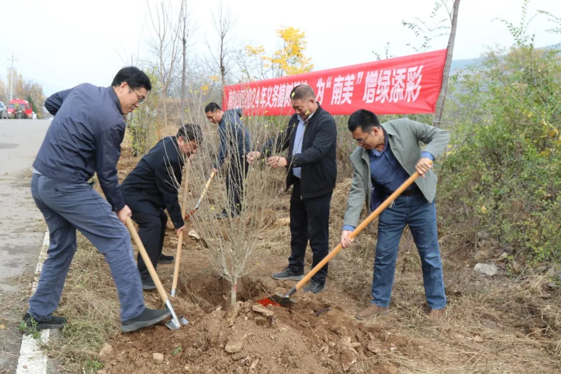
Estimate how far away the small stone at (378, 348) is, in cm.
305.9
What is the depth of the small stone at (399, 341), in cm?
319.5
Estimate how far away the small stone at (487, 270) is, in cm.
460.5
